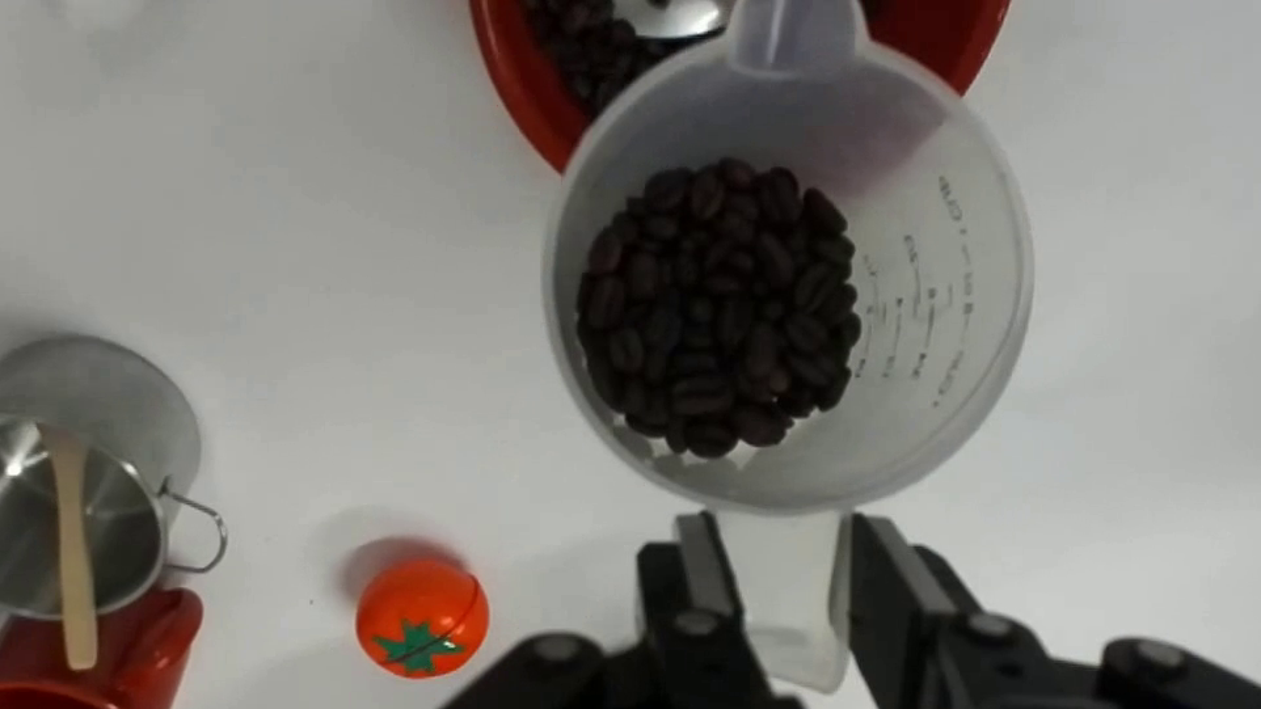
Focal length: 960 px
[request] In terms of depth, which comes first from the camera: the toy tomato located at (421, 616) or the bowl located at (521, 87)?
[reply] The bowl is closer to the camera.
